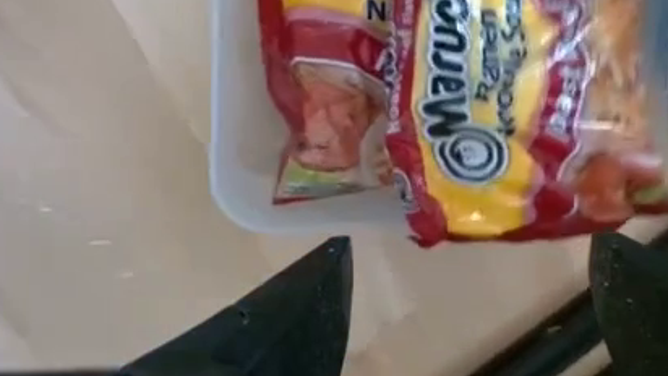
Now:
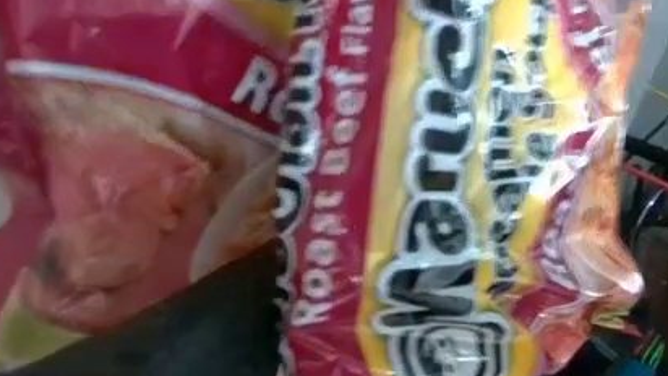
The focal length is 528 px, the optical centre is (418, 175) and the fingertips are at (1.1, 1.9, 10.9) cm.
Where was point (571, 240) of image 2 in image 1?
[587, 127]
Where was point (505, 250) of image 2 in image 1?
[507, 112]
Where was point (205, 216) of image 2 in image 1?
[366, 123]
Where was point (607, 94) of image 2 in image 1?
[595, 35]
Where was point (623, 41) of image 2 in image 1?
[601, 7]
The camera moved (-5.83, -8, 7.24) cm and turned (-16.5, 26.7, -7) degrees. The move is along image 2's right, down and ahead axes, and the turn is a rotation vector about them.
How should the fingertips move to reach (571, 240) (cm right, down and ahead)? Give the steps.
Match in image 1: (587, 127)
Lens distortion: small
Corrected for the turn = (587, 127) rotated by (16.5, -26.7, 7) degrees = (351, -25)
Shift in y = -25 - 240 = -265 px
Pixels from centre = -25 - 175 = -200 px
Depth = (focal length * move down - pixels from centre * move ahead) / shift = (528 * (-8) - (-200) * 7.24) / (-265) = (-4224 - (-1448)) / (-265) = -2776 / (-265) = 10.5 cm
Right of the camera = (x - centre x) * depth / focal length = (571 - 418) * 10.5 / 528 = 3.0 cm
Down from the camera = (y - centre y) * depth / focal length = (240 - 175) * 10.5 / 528 = 1.3 cm
Offset = (right, down, depth) - fingertips = (3.0, 1.3, 10.5) - (1.1, 1.9, 10.9) = (1.9, -0.6, -0.4) cm
Would the fingertips close on that exact spot? maybe
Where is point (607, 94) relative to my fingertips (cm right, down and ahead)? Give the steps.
Match in image 1: (595, 35)
Lens distortion: small
Corrected for the turn = (595, 35) rotated by (16.5, -26.7, 7) degrees = (374, -125)
Shift in x = 374 - 607 = -233 px
Pixels from centre = 374 - 418 = -44 px
Depth = (focal length * move right - pixels from centre * move ahead) / shift = (528 * (-5.83) - (-44) * 7.24) / (-233) = (-3078.24 - (-318.56)) / (-233) = -2759.68 / (-233) = 11.8 cm
Right of the camera = (x - centre x) * depth / focal length = (607 - 418) * 11.8 / 528 = 4.2 cm
Down from the camera = (y - centre y) * depth / focal length = (94 - 175) * 11.8 / 528 = -1.8 cm
Offset = (right, down, depth) - fingertips = (4.2, -1.8, 11.8) - (1.1, 1.9, 10.9) = (3.1, -3.7, 0.9) cm
Would the fingertips close on that exact spot? no
